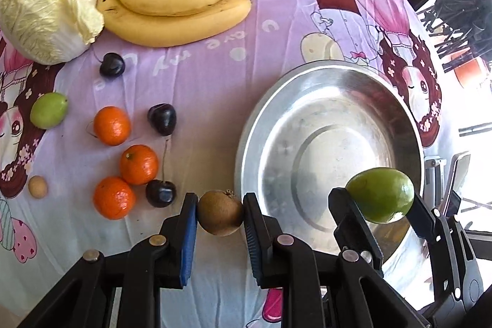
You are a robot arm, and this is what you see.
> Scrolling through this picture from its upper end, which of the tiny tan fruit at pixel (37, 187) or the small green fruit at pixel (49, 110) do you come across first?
the small green fruit
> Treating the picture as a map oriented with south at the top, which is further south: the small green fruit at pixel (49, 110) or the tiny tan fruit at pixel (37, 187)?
the small green fruit
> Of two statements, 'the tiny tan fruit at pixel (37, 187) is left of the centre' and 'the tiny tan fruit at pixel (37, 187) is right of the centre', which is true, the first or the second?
the first
